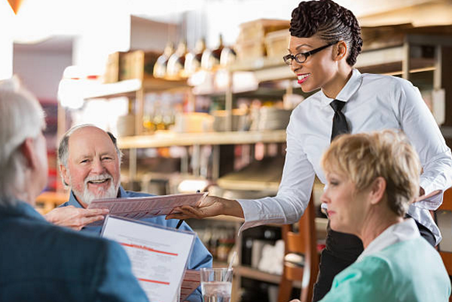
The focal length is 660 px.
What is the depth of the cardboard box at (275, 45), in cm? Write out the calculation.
Opposite edges: (278, 30), (277, 57)
True size ≈ 20.6 cm
Size in the image = √((278 - 277)² + (57 - 30)²) = 27 px
Depth = focal length · true size / size in the image = 660 · 20.6 / 27 = 503.6 cm
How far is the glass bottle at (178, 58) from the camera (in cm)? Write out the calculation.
Opposite edges: (181, 41), (173, 79)
True size ≈ 39.3 cm
Size in the image = √((181 - 173)² + (79 - 41)²) = 39 px
Depth = focal length · true size / size in the image = 660 · 39.3 / 39 = 665.1 cm
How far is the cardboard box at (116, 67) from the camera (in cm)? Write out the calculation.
Opposite edges: (117, 51), (110, 83)
True size ≈ 36.7 cm
Size in the image = √((117 - 110)² + (83 - 51)²) = 33 px
Depth = focal length · true size / size in the image = 660 · 36.7 / 33 = 734.0 cm
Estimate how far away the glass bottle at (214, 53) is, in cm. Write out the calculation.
Opposite edges: (219, 33), (210, 69)
True size ≈ 35.7 cm
Size in the image = √((219 - 210)² + (69 - 33)²) = 37 px
Depth = focal length · true size / size in the image = 660 · 35.7 / 37 = 636.8 cm
